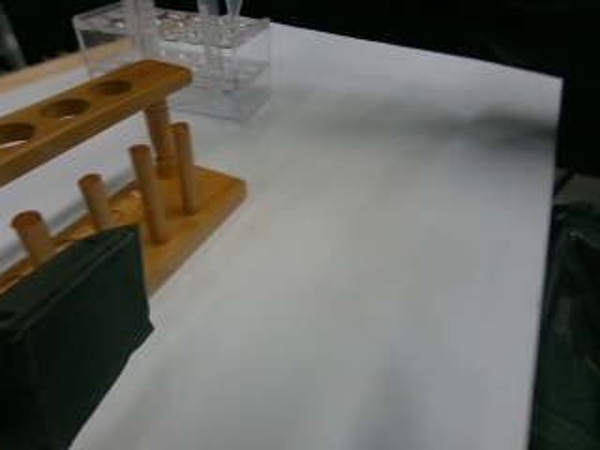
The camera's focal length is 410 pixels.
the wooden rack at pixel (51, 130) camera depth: 177 millimeters.
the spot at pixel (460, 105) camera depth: 420 millimeters.
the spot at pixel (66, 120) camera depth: 184 millimeters.
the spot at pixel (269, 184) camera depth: 301 millimeters.
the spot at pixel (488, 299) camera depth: 220 millimeters.
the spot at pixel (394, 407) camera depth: 173 millimeters.
